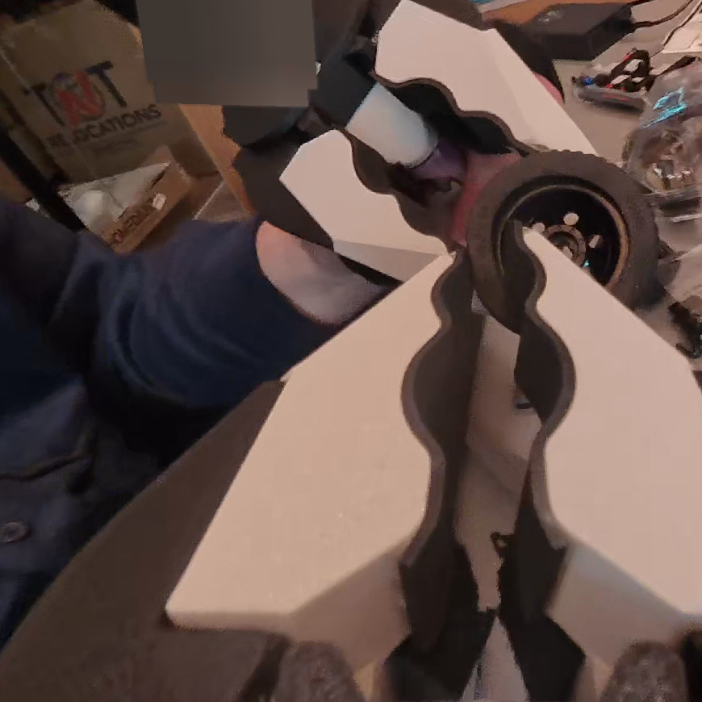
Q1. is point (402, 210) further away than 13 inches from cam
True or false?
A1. false

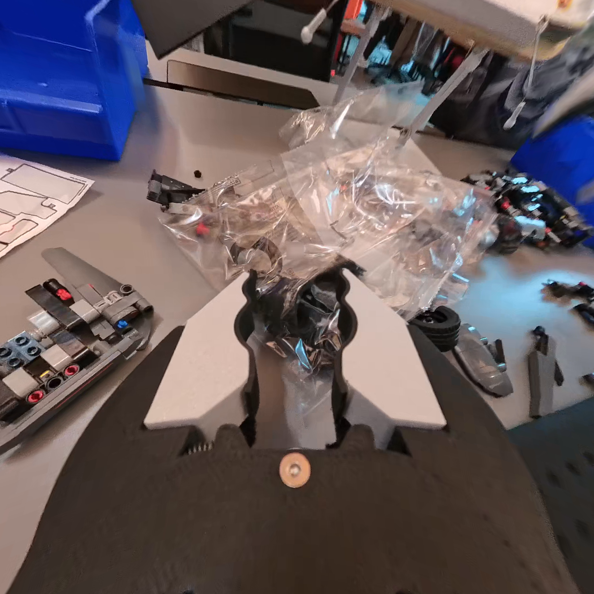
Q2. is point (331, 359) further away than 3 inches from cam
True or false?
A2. true

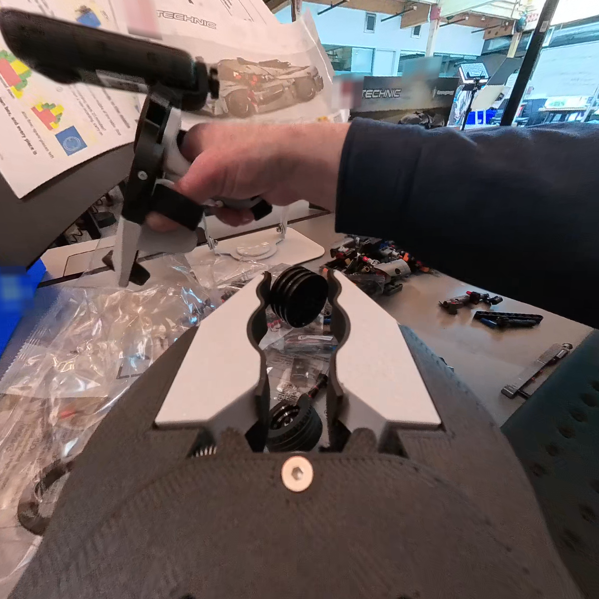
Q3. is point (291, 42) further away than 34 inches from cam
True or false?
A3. false

